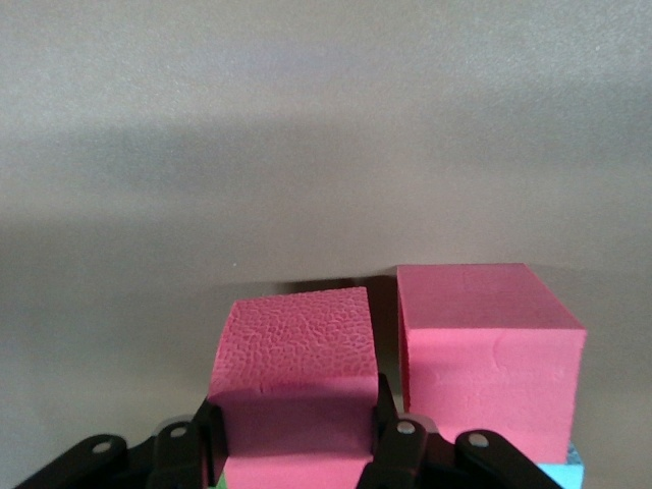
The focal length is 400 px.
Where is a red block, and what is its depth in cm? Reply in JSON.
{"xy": [296, 350], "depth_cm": 14.6}
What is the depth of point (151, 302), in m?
0.22
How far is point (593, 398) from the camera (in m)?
0.20
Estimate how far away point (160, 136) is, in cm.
18.6
